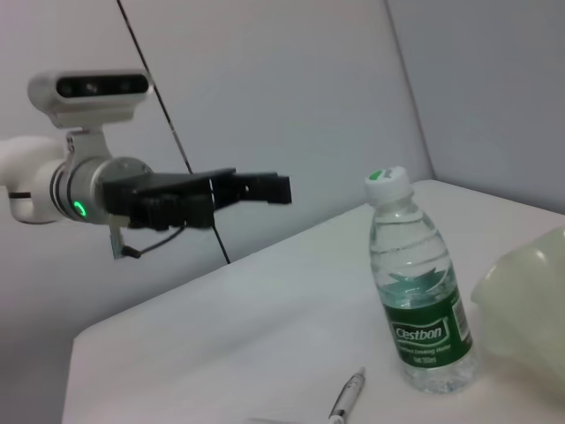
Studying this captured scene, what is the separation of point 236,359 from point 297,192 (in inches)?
14.06

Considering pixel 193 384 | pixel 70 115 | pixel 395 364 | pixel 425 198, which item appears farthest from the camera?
pixel 425 198

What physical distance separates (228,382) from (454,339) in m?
0.234

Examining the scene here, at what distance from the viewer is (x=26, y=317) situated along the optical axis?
76.4 centimetres

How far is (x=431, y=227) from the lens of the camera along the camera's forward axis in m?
0.394

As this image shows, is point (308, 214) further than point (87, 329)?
Yes

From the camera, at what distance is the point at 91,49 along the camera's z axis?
0.722 meters

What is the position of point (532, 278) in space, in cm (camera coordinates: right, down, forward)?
(20.5, 5.5, 45.3)

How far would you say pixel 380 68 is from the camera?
2.734 ft

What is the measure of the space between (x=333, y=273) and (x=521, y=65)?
1.060 feet

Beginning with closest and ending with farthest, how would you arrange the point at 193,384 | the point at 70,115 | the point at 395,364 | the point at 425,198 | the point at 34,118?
the point at 70,115 < the point at 395,364 < the point at 193,384 < the point at 34,118 < the point at 425,198

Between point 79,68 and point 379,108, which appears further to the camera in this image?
point 379,108

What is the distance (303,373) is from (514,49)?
0.422 metres

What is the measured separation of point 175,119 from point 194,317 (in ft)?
0.960

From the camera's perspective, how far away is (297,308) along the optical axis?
61.8 centimetres

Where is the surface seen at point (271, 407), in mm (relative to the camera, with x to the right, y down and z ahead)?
(-15, 170, 471)

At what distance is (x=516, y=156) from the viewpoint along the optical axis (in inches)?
26.58

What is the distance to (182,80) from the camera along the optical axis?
30.40 inches

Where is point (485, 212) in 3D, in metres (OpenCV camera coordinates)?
(0.254, -0.001, 0.694)

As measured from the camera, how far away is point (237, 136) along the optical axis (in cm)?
81.3

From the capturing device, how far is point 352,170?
0.870 m

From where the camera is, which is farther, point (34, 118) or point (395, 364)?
point (34, 118)

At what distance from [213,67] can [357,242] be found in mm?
326
